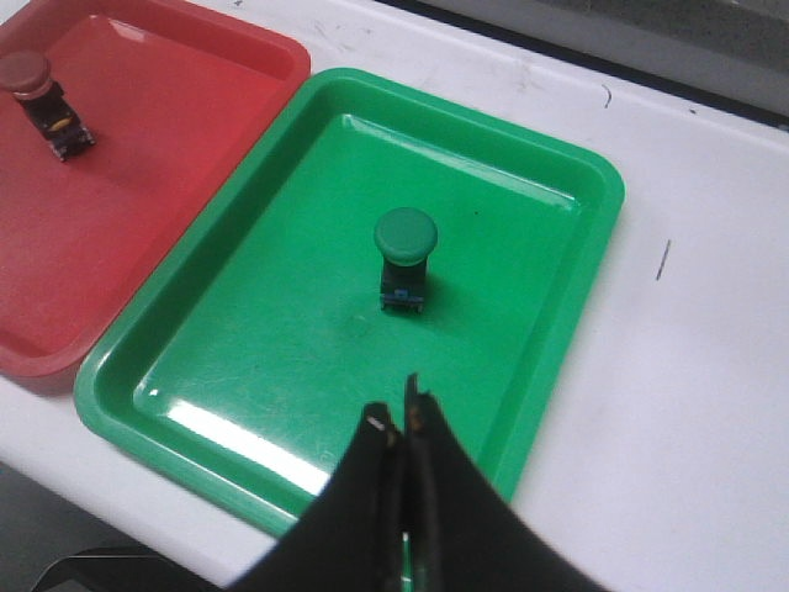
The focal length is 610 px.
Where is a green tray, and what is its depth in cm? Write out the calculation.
Location: (234, 376)
Edges: (175, 247), (549, 387)
Size in the image = sqrt((549 - 175)**2 + (387 - 247)**2) = 399 px
Physical size ~ 25.7 cm
Depth = focal length * physical size / size in the image = 610 * 25.7 / 399 = 39.3 cm
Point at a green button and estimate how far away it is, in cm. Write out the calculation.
Location: (407, 233)
Edges: (375, 236), (437, 236)
Size in the image = 437 - 375 = 62 px
Physical size ~ 3.6 cm
Depth = focal length * physical size / size in the image = 610 * 3.6 / 62 = 35.4 cm
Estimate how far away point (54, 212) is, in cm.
45.1
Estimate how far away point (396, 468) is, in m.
0.089
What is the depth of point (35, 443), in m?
0.367
